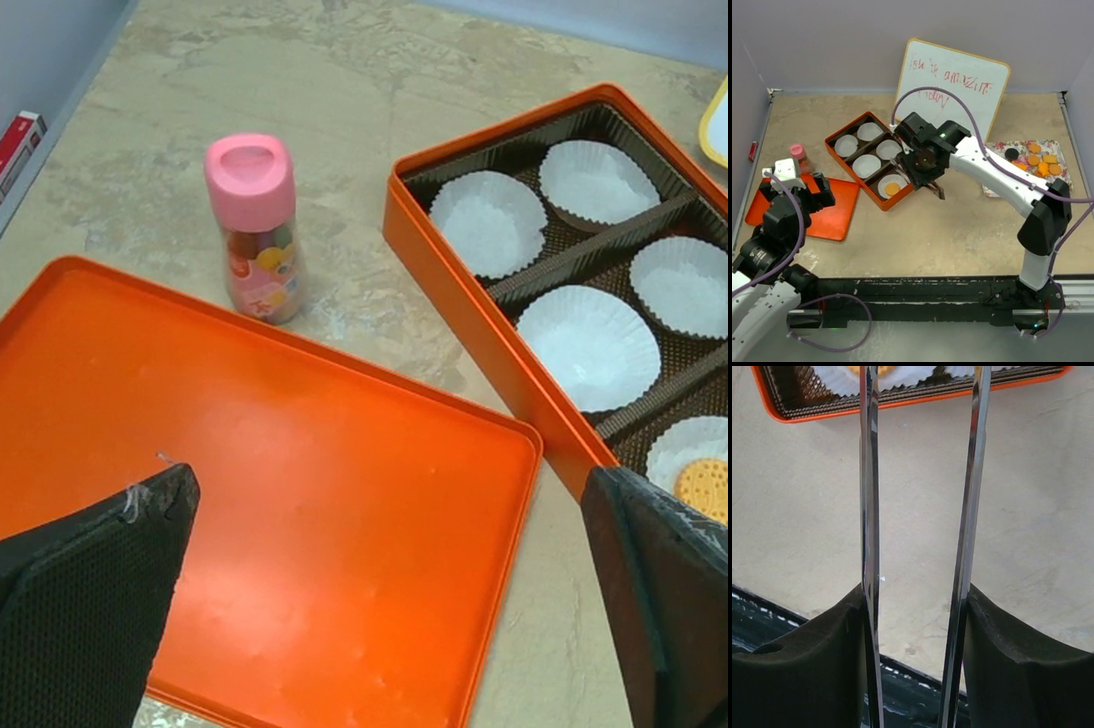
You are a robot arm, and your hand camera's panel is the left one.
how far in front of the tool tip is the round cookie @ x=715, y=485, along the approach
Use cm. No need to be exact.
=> 13 cm
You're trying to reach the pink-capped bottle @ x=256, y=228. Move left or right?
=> Left
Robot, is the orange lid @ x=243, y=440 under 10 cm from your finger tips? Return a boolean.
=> False
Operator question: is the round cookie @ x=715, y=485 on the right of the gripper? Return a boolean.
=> True
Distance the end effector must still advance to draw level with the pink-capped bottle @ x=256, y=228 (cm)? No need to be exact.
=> 19 cm
